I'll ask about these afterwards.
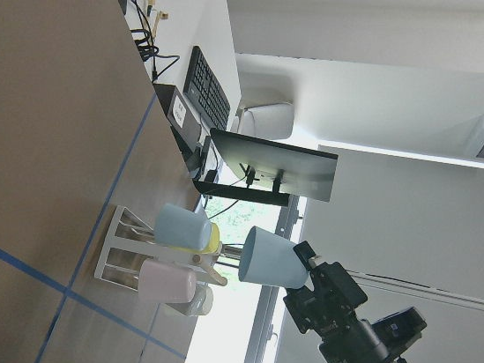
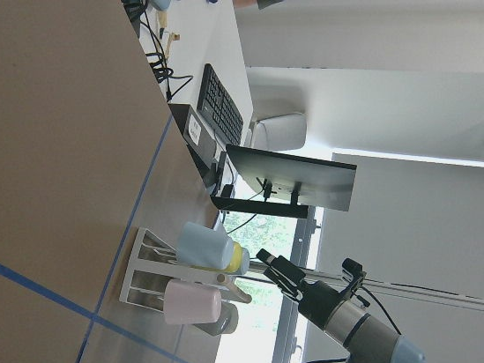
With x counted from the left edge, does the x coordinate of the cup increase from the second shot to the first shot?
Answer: yes
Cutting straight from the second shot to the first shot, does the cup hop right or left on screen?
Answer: right
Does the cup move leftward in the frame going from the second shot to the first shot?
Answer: no
